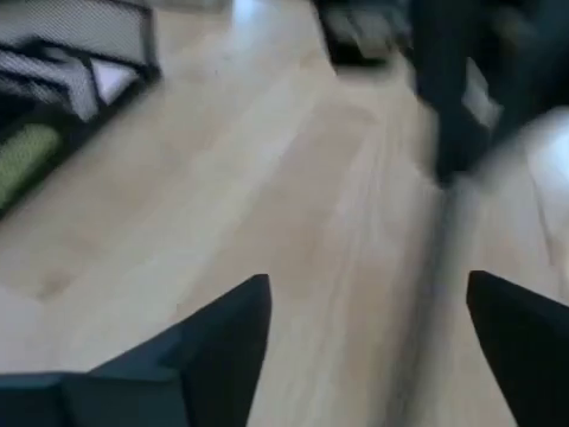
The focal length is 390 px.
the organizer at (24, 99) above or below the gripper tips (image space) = above
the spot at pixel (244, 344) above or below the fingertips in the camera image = below
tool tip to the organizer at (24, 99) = 22.5 centimetres
